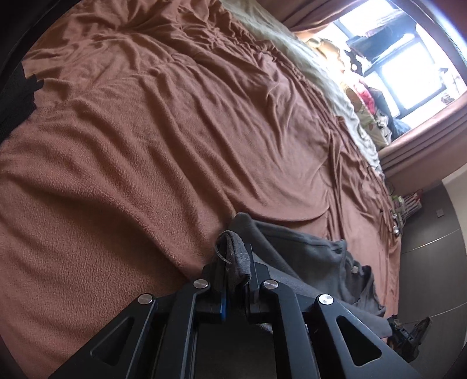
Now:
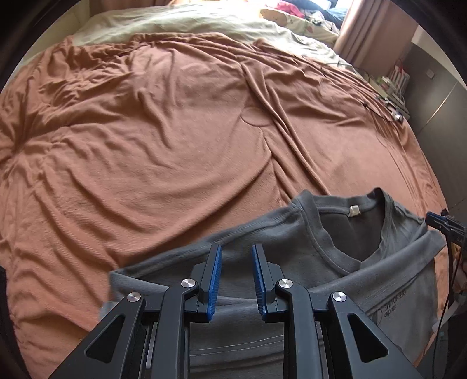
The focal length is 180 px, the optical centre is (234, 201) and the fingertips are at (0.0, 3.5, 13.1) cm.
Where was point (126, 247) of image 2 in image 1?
[245, 202]
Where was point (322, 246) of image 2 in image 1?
[341, 277]
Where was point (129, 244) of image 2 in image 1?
[248, 202]
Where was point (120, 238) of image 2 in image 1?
[242, 192]
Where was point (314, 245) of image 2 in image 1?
[338, 274]
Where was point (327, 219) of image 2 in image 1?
[346, 264]
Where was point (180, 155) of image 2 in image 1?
[286, 166]
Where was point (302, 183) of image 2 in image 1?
[337, 235]
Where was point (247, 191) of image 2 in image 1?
[314, 221]
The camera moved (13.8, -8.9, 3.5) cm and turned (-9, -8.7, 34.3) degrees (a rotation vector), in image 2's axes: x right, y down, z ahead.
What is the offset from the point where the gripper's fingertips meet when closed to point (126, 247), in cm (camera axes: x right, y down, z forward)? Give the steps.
In image 1: (245, 202)
Lens distortion: too large to triangulate
Estimated depth ≈ 15.3 cm
Right of the camera ≈ -10.9 cm
Down from the camera ≈ 4.6 cm
Offset = (right, down, depth) - fingertips = (-10.9, 4.6, 15.3) - (0.0, 3.5, 13.1) = (-10.9, 1.1, 2.2) cm
Between the fingers? no
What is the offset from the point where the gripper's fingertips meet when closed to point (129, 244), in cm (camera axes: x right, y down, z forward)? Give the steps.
In image 1: (248, 202)
Lens distortion: too large to triangulate
Estimated depth ≈ 15.6 cm
Right of the camera ≈ -10.6 cm
Down from the camera ≈ 4.3 cm
Offset = (right, down, depth) - fingertips = (-10.6, 4.3, 15.6) - (0.0, 3.5, 13.1) = (-10.6, 0.8, 2.5) cm
Between the fingers? no
